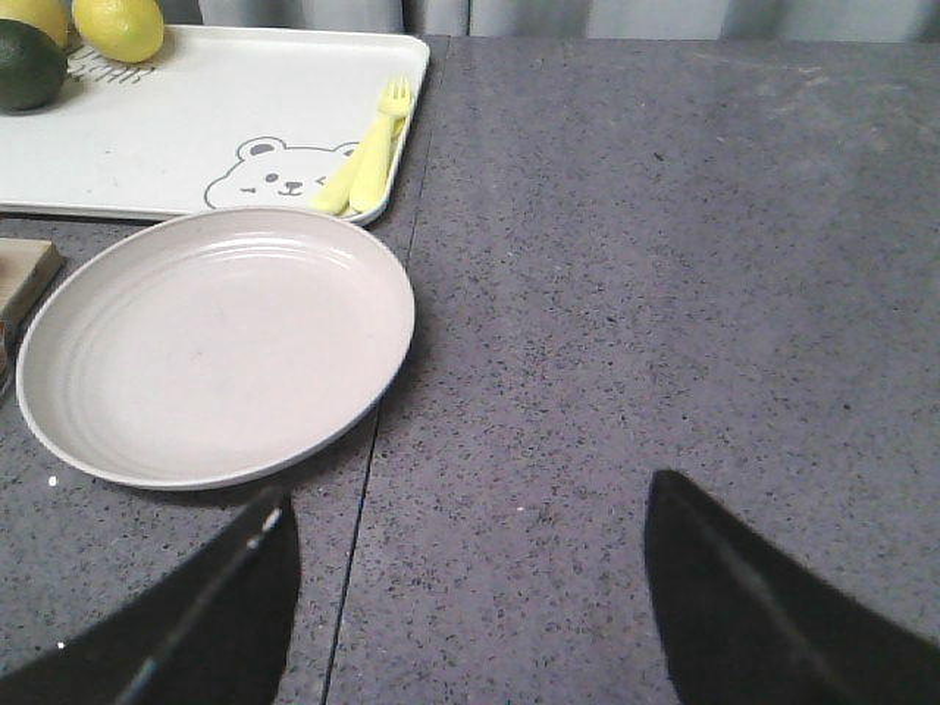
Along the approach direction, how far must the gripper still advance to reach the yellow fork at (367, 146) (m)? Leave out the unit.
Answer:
0.438
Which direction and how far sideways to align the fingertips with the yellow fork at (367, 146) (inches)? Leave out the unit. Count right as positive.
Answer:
-3.0
